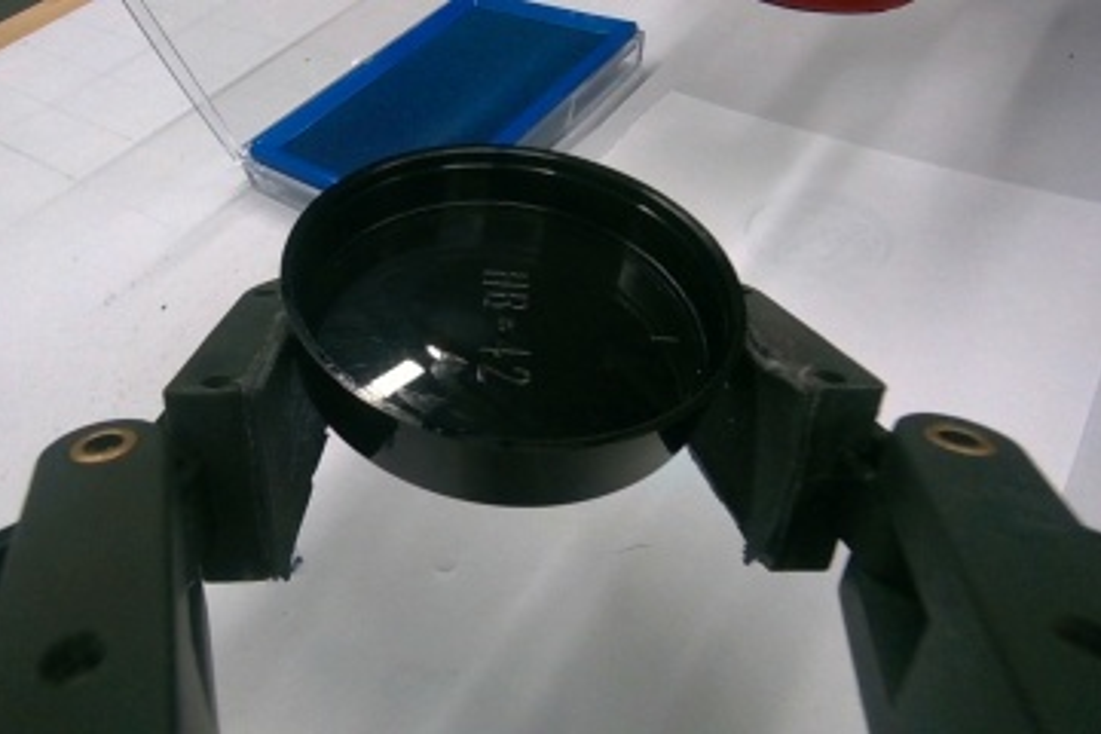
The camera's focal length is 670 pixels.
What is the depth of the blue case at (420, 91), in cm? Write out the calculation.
True size: about 15.0 cm
Opposite edges: (263, 129), (644, 39)
Size in pixels = sqrt((644 - 263)^2 + (129 - 39)^2) = 391 px
Depth = focal length * true size / size in pixels = 670 * 15.0 / 391 = 25.7 cm
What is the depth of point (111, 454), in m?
0.072
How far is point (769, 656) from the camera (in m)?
0.130
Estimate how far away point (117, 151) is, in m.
0.281
